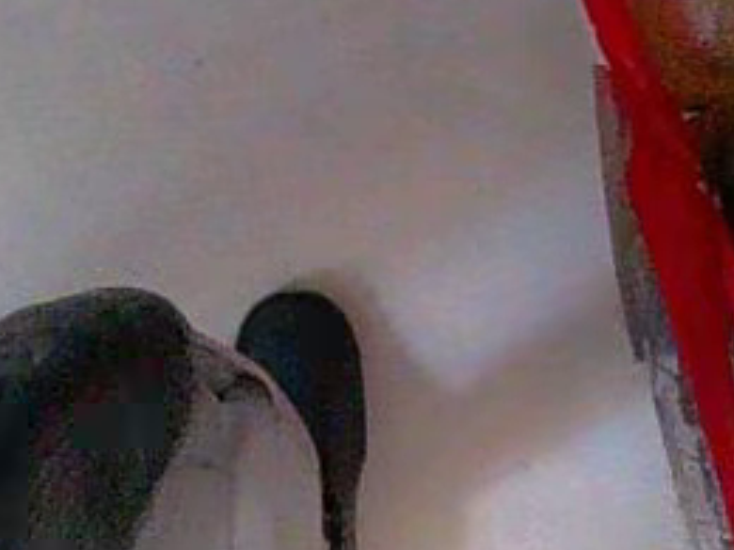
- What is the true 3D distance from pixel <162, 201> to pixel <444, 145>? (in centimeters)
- Just about 16 centimeters.
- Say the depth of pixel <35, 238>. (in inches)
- Looks like 26 inches.
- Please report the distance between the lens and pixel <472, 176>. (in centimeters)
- It's 63 centimeters away.
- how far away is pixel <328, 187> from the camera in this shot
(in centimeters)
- Maybe 64 centimeters.
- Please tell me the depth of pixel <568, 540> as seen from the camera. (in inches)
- Looks like 25 inches.
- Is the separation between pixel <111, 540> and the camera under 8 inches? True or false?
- true
